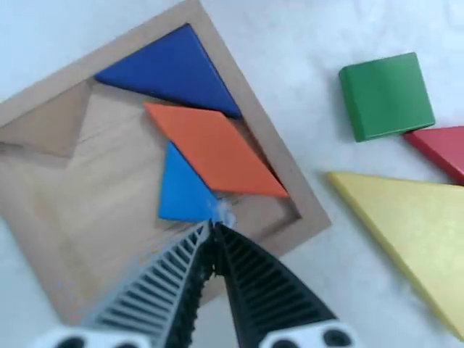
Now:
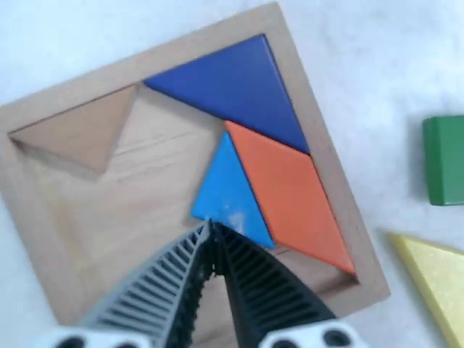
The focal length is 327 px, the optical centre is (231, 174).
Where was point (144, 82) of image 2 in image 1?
[95, 78]
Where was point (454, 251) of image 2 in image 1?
[383, 178]
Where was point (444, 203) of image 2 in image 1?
[365, 137]
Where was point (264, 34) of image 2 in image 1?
[189, 23]
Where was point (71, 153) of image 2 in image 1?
[41, 145]
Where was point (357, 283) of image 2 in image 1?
[299, 217]
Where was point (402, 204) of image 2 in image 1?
[332, 147]
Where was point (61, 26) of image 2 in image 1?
[22, 46]
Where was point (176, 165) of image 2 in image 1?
[132, 143]
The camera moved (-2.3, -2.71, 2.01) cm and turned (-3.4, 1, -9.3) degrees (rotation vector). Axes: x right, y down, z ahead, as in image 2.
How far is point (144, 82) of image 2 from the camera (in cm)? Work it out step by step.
Match in image 1: (95, 78)
Lens distortion: small
Corrected for the turn = (95, 78) rotated by (3.4, -1, 9.3) degrees = (105, 34)
Parallax in y = 34 - 82 = -48 px
Pixels from centre = 34 - 174 = -140 px
Depth = (focal length * move down - pixels from centre * move ahead) / parallax = (327 * (-2.71) - (-140) * 2.01) / (-48) = (-886.17 - (-281.4)) / (-48) = -604.77 / (-48) = 12.6 cm
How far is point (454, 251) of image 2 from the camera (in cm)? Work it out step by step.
Match in image 1: (383, 178)
Lens distortion: small
Corrected for the turn = (383, 178) rotated by (3.4, -1, 9.3) degrees = (375, 183)
Parallax in x = 375 - 454 = -79 px
Pixels from centre = 375 - 231 = 144 px
Depth = (focal length * move right - pixels from centre * move ahead) / parallax = (327 * (-2.3) - 144 * 2.01) / (-79) = (-752.1 - 289.44) / (-79) = -1041.54 / (-79) = 13.2 cm
